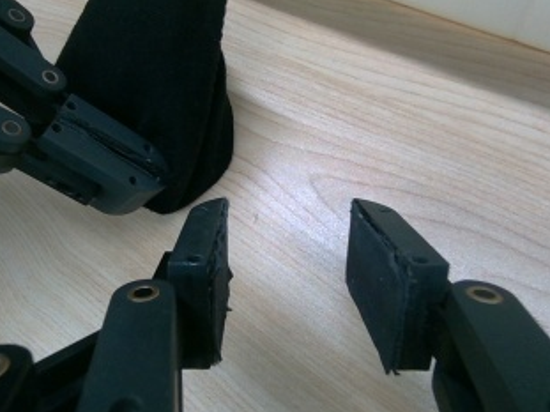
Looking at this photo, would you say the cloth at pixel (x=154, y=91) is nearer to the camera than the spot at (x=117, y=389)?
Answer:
No.
